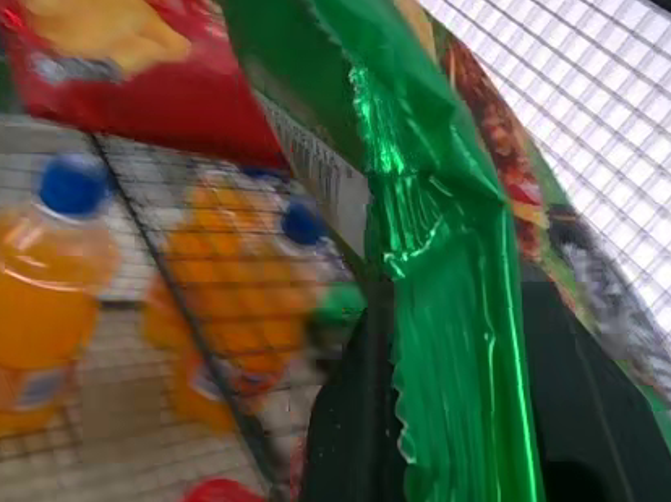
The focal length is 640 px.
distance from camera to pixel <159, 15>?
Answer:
approx. 243 mm
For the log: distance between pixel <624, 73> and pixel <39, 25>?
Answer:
approx. 589 mm
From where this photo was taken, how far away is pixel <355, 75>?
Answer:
approx. 74 mm
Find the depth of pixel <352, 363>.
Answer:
approx. 67 mm
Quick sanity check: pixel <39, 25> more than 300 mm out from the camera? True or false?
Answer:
false
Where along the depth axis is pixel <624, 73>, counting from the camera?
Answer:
approx. 637 mm
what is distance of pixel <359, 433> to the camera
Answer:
approx. 61 mm
